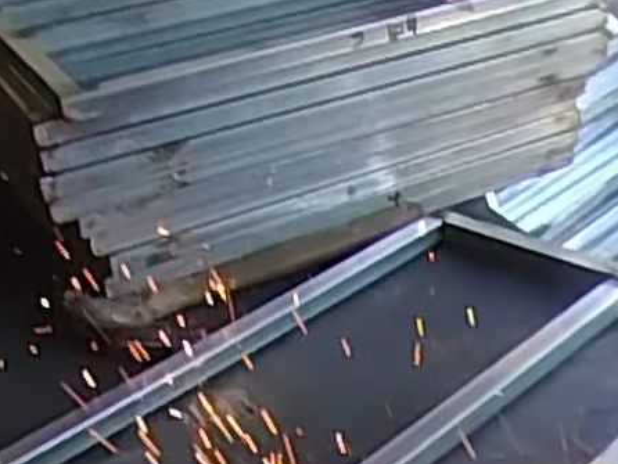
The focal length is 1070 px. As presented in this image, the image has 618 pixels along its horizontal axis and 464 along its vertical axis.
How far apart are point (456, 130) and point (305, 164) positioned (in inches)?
6.15

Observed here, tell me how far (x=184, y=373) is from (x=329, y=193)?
24.7cm

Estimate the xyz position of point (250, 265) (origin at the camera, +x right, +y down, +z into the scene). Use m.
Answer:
(-0.051, 0.029, 0.926)

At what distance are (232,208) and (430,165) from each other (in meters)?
0.203

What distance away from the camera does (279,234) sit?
3.114 feet

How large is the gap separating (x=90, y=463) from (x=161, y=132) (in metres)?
0.280

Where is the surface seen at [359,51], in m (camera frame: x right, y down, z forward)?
(0.042, -0.151, 0.895)

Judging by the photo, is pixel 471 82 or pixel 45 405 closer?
pixel 45 405

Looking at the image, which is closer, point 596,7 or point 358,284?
point 358,284

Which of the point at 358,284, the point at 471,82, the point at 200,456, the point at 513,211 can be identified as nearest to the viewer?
the point at 200,456

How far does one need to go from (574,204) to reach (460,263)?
1.097m

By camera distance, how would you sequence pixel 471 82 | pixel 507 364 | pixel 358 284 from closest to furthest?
pixel 507 364, pixel 358 284, pixel 471 82

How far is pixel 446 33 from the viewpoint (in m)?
0.928

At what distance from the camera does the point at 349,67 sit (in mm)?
902

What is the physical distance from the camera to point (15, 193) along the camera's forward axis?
1.044m

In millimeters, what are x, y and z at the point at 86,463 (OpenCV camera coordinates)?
(-141, 147, 692)

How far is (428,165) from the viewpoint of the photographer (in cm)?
99.9

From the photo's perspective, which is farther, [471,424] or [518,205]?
[518,205]

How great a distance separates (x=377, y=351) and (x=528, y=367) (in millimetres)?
112

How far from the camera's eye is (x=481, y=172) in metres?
1.033

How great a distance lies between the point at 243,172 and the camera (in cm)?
90.7

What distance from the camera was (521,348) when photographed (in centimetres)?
76.8

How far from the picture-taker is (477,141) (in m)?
1.013
